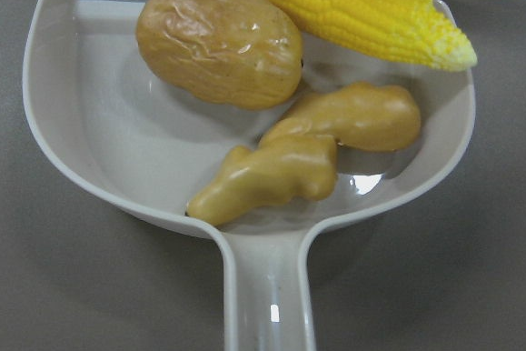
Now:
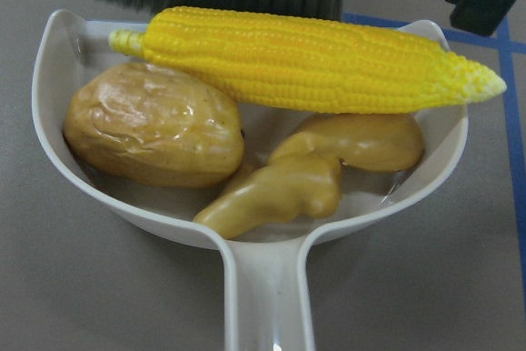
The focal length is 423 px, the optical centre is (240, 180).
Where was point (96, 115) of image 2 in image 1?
moved
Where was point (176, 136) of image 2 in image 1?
moved
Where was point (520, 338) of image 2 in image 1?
out of view
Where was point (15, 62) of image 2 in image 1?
[26, 3]
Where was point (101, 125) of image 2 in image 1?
moved
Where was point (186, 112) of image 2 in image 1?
moved
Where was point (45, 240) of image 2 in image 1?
[58, 184]
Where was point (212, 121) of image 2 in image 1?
moved
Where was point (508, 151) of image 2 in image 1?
out of view
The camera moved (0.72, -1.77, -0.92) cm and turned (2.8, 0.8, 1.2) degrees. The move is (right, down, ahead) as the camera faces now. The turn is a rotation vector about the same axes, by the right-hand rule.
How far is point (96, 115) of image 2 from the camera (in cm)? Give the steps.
Same point in image 1: it moved, so can't triangulate
Depth ≈ 20.6 cm
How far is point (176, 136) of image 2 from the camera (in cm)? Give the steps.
Same point in image 1: it moved, so can't triangulate
Depth ≈ 20.1 cm
